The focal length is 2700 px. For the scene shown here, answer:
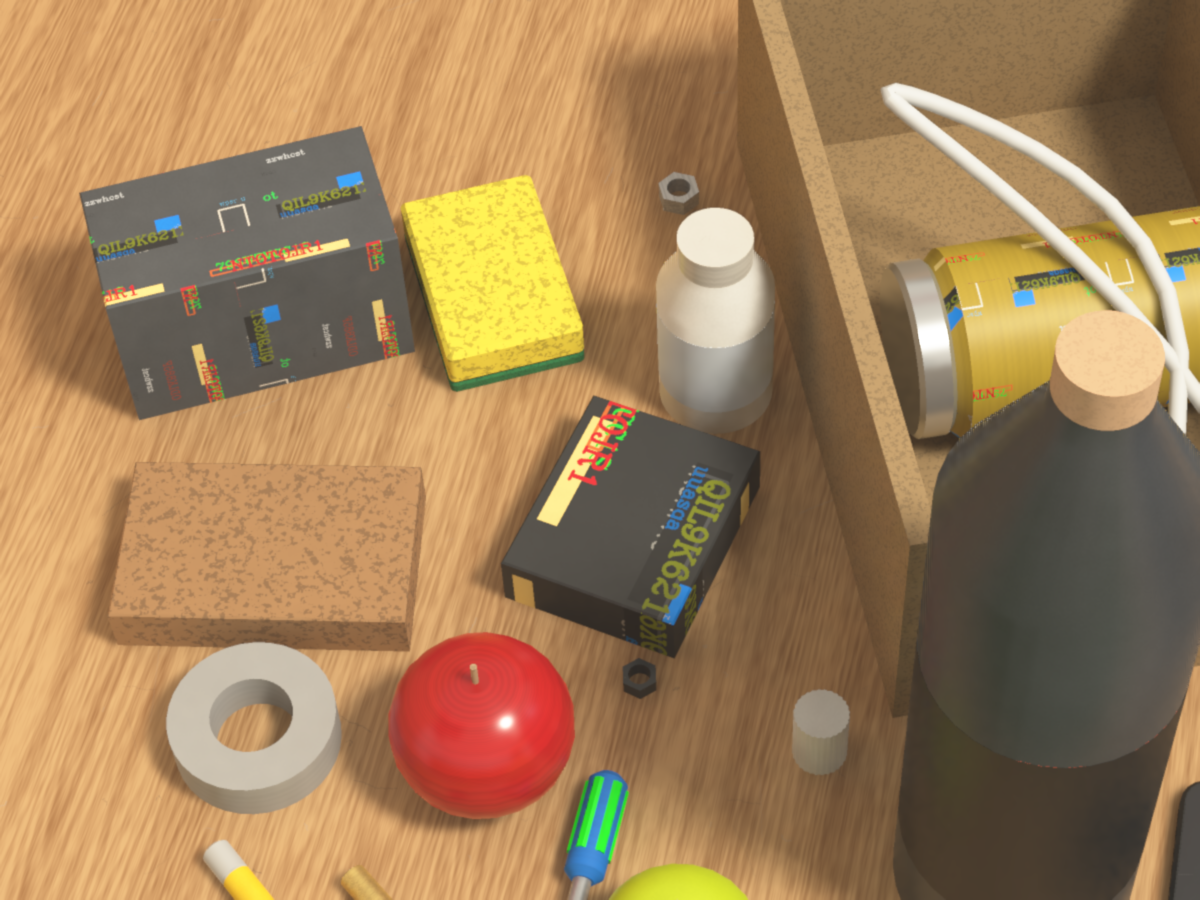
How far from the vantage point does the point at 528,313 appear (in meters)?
1.126

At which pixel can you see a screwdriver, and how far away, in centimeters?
(595,831), 99.4 centimeters

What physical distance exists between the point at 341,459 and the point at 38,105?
0.253 m

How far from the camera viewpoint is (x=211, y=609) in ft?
3.439

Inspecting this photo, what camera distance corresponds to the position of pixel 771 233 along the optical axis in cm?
114.7

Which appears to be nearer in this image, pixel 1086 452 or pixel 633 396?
pixel 1086 452

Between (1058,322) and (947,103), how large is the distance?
9.8 centimetres

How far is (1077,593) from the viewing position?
0.776m

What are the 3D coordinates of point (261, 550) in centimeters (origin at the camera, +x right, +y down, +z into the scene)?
(-13.3, 4.0, 106.3)

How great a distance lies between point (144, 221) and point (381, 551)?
0.169 meters

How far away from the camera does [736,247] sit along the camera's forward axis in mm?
1047

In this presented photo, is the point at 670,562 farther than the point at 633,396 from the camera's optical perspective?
No

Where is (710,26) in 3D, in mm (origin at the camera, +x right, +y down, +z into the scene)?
(51, -197, 1252)

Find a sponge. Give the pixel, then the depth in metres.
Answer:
[492,283], 1.136 metres

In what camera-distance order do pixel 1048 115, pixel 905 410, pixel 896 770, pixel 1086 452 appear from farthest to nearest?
pixel 1048 115 → pixel 905 410 → pixel 896 770 → pixel 1086 452

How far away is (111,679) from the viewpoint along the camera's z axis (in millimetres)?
1059

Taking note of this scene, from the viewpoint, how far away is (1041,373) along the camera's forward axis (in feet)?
3.458

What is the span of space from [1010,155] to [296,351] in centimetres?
32.9

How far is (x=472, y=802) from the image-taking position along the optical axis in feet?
3.216
